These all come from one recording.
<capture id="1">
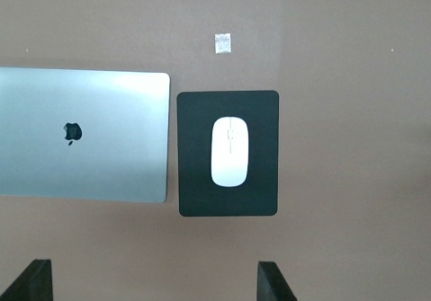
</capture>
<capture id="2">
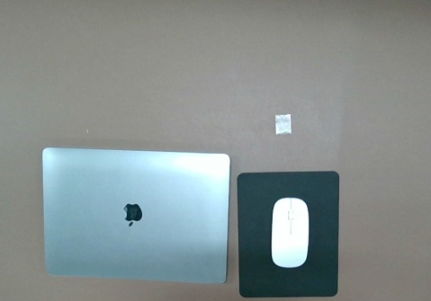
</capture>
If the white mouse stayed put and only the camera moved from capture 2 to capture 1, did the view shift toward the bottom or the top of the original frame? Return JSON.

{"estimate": "the bottom"}

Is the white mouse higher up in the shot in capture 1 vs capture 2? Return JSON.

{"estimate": "yes"}

